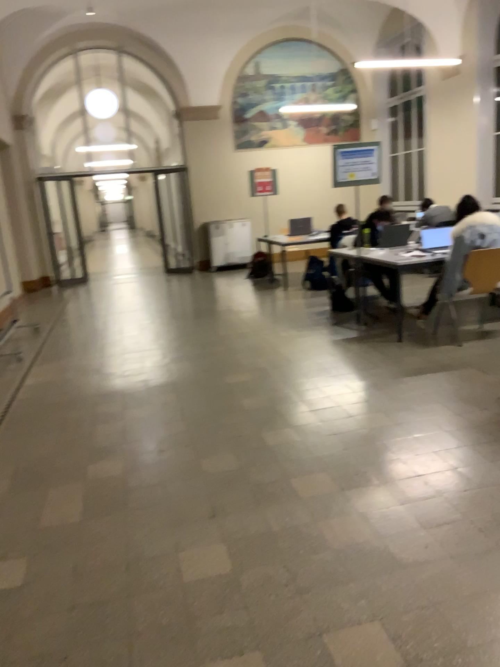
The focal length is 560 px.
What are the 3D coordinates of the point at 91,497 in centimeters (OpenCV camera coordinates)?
(-78, 85, 276)

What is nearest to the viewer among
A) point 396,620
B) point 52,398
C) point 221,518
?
point 396,620

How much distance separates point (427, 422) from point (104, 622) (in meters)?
2.13

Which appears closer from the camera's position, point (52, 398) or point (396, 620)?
point (396, 620)

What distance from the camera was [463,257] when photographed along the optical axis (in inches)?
190

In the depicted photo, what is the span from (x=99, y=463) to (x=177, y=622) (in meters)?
1.40

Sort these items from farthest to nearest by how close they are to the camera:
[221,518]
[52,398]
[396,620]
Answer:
1. [52,398]
2. [221,518]
3. [396,620]

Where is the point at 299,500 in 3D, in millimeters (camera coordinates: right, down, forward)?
(234, 802, 2574)

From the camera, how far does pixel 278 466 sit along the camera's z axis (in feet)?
9.61

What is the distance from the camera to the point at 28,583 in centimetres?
216

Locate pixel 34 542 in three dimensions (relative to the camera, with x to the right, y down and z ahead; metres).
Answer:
(-0.94, 0.94, 2.44)

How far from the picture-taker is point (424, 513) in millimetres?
2381

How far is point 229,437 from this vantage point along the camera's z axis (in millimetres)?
3346

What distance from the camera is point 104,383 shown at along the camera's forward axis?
4.55 meters

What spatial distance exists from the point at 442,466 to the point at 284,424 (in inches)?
40.4

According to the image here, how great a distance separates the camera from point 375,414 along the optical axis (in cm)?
349

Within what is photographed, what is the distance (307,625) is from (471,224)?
154 inches

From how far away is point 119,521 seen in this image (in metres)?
2.53

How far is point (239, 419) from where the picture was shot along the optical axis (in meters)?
3.61

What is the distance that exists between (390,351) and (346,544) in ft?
8.96

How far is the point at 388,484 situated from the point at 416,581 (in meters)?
0.68
